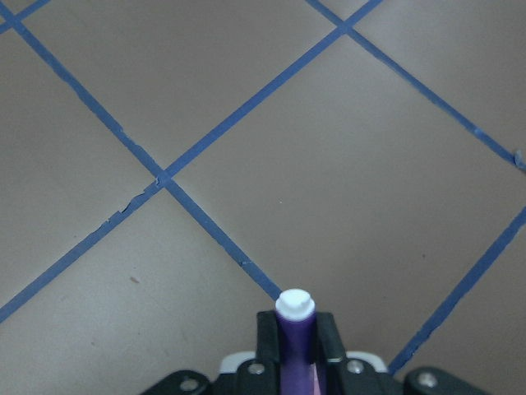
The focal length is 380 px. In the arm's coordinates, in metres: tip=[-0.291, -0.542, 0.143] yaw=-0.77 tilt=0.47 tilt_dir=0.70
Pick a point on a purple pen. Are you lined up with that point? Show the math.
Purple pen: at (295, 344)
Spot straight below the gripper: (294, 335)
Error right in the picture ≈ -0.001 m
Error up in the picture ≈ -0.003 m
Picture right, in the arm's axes = (cos(yaw), sin(yaw)) = (cos(-0.77), sin(-0.77)) = (0.718, -0.696)
Picture up, in the arm's axes = (-sin(yaw), cos(yaw)) = (0.696, 0.718)
Move = error right · picture right + error up · picture up = -0.001 · (0.718, -0.696) + (-0.003) · (0.696, 0.718) = (-0.003, -0.001) m
Goal = tip + move = (-0.291, -0.542) + (-0.003, -0.001) = (-0.294, -0.543) m
Distance to move = √((-0.003)² + (-0.001)²) = 0.003 m
Lined up (within 0.02 m)? 0.003 < 0.02, so yes
